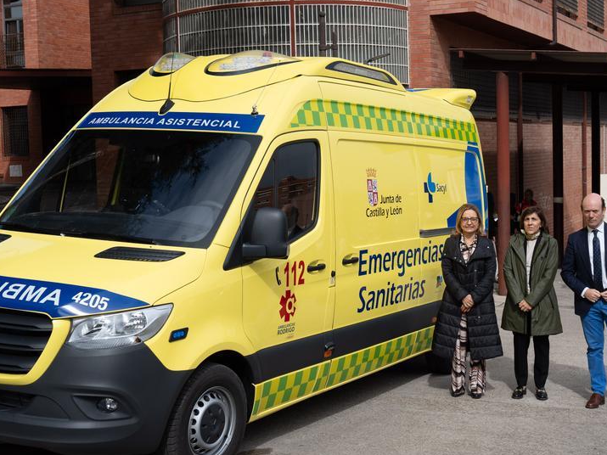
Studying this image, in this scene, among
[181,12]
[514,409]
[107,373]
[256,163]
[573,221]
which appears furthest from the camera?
[573,221]

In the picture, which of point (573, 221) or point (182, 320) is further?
point (573, 221)

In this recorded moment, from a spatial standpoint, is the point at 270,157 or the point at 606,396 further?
the point at 606,396

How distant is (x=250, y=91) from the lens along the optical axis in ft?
23.0

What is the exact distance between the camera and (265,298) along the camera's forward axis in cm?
651

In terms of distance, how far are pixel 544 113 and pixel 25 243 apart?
67.4ft

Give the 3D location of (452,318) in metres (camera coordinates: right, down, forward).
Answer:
(1.27, 0.78, 8.48)

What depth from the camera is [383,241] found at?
805 centimetres

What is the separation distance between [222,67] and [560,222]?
12820mm

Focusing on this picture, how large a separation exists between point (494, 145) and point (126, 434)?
1607 centimetres

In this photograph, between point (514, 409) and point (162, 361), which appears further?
point (514, 409)

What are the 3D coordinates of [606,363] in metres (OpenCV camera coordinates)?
(3.11, 1.40, 10.23)

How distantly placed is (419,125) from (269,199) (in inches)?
108

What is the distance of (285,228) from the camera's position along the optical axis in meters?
6.31

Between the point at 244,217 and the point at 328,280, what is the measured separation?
1128 mm

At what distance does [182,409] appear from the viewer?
19.3ft

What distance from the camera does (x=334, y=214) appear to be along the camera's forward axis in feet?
24.1

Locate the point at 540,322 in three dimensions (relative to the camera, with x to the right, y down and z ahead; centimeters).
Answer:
(193, 78, 813)

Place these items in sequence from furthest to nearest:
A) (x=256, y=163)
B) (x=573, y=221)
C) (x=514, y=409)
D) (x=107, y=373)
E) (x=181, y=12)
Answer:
(x=573, y=221) > (x=181, y=12) > (x=514, y=409) > (x=256, y=163) > (x=107, y=373)

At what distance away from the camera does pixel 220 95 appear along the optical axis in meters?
7.07

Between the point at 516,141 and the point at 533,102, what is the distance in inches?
65.1

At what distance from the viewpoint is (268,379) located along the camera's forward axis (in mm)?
6631

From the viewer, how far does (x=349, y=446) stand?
22.8ft
